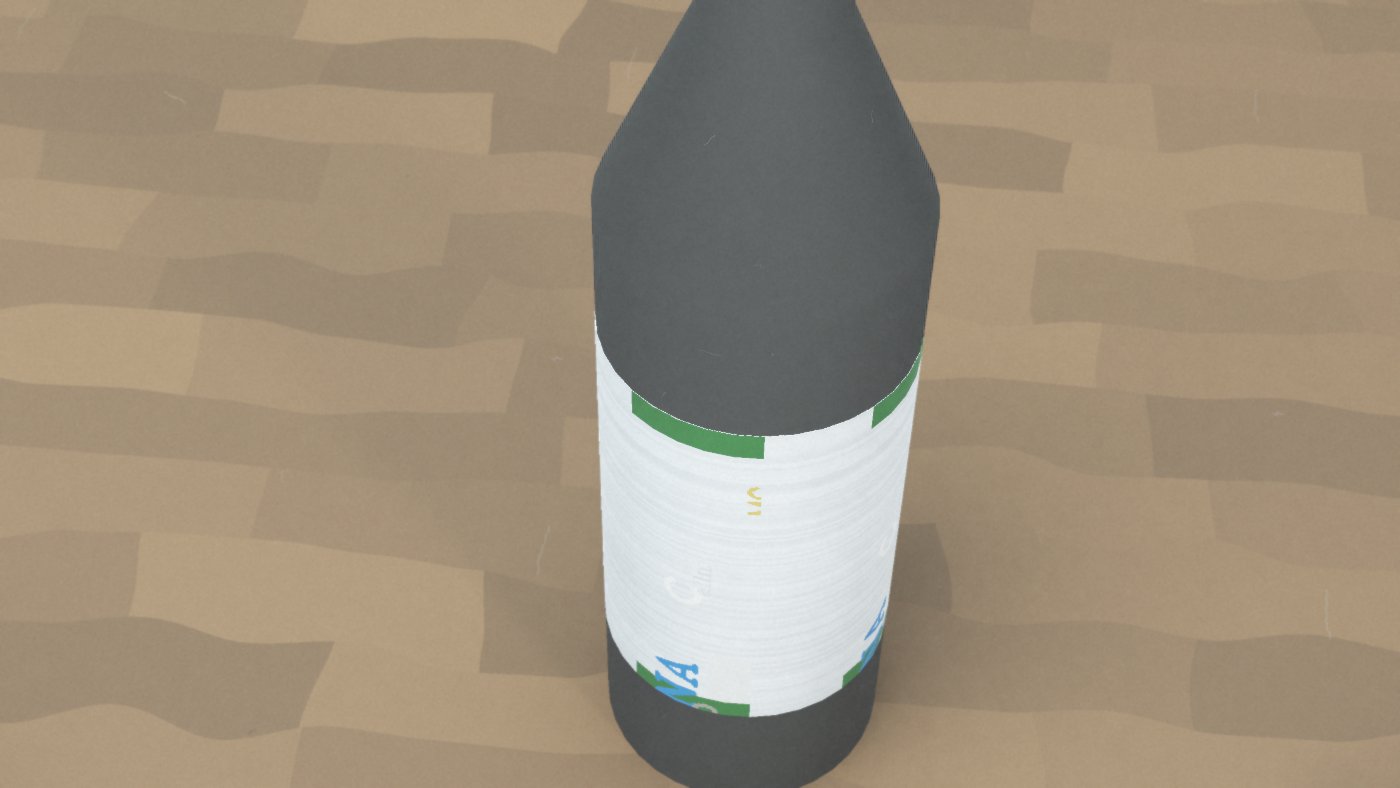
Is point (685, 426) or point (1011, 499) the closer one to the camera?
point (685, 426)

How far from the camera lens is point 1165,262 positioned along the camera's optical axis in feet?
2.297

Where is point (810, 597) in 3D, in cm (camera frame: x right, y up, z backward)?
(2.7, -4.9, -49.3)

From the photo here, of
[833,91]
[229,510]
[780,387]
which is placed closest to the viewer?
[833,91]

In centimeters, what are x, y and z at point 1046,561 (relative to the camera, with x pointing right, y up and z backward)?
(10.4, -5.0, -61.3)

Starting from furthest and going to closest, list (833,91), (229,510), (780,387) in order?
(229,510)
(780,387)
(833,91)

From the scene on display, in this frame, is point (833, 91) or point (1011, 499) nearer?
point (833, 91)

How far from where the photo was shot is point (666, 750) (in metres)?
0.551

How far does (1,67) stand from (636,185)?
42.7 centimetres

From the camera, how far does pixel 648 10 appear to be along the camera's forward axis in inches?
31.14

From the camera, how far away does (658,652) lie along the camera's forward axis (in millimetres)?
520

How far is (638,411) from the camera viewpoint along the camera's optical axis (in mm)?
457

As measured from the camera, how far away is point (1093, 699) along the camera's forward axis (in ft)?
1.902

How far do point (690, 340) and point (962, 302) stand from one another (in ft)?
0.897

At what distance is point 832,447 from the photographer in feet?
1.488

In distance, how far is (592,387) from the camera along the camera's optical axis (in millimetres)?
658

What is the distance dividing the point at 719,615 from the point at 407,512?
15.8 centimetres

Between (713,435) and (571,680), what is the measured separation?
6.20 inches

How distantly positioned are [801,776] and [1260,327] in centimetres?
23.8

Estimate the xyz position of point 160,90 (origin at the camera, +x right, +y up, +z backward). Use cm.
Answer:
(-19.9, 11.2, -75.5)

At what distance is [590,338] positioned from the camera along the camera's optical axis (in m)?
0.672

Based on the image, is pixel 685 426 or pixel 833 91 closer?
pixel 833 91

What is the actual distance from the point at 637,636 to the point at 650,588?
26 mm
